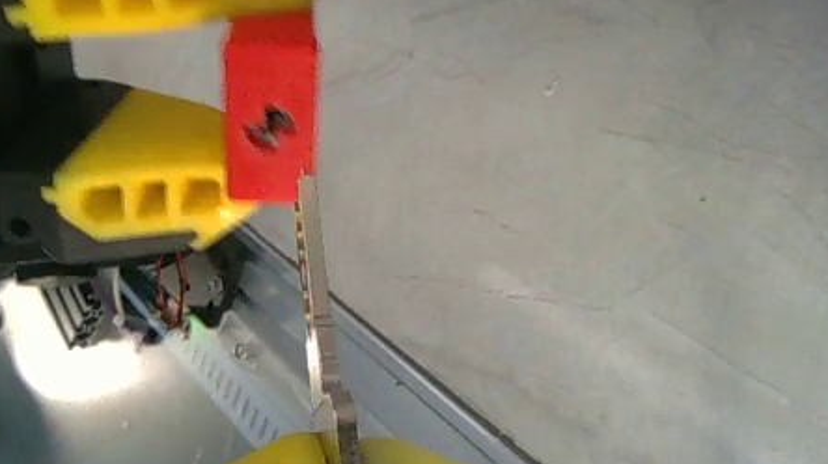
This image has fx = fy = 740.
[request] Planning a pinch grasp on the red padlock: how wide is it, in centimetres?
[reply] 1.9
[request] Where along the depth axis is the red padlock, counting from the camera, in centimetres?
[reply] 15.1
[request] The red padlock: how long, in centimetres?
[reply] 4.2
